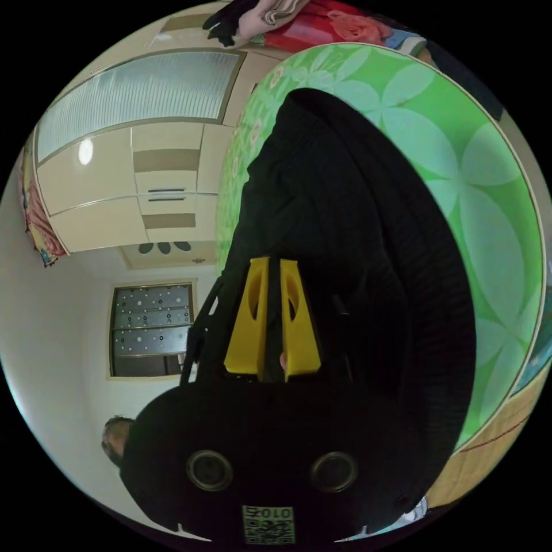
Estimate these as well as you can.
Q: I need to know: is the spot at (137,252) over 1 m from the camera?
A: yes
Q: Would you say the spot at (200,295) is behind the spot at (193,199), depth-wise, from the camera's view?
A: yes
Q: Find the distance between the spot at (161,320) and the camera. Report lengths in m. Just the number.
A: 2.33
